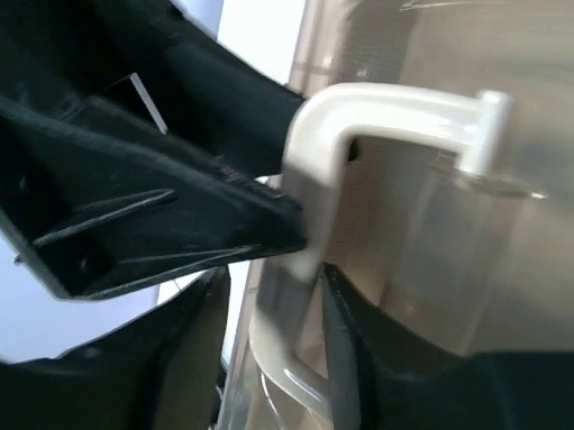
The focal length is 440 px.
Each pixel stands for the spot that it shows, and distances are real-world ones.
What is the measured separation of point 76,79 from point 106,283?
0.069m

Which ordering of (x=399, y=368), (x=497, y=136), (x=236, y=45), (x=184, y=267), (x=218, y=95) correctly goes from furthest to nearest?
(x=236, y=45)
(x=218, y=95)
(x=184, y=267)
(x=497, y=136)
(x=399, y=368)

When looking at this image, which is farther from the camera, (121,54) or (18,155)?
(121,54)

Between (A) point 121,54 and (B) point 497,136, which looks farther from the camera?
(A) point 121,54

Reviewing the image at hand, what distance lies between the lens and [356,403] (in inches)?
2.80

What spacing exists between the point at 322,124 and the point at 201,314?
60 millimetres

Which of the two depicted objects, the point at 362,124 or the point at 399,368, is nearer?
the point at 399,368

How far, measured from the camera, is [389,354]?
0.074 metres

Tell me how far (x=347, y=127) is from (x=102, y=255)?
0.283 ft

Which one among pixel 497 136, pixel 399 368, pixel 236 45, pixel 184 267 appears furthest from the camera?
pixel 236 45

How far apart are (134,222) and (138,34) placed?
68mm

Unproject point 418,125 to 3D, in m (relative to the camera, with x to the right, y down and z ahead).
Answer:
(0.034, -0.023, 0.112)

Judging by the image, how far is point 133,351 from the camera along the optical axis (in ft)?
0.242

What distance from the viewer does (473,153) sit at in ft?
0.342

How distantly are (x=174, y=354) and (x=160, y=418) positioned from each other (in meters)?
0.011

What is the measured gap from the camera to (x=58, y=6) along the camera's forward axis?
144 millimetres

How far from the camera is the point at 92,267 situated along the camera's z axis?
13.9 cm

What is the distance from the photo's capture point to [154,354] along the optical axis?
7.3 cm

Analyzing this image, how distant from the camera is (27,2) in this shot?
136 mm

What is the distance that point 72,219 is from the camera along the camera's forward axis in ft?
0.420

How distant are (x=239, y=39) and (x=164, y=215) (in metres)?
0.553

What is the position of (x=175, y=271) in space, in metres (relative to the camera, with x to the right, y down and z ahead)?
(-0.031, 0.016, 0.125)

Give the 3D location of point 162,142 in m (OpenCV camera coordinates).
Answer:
(-0.031, -0.018, 0.109)
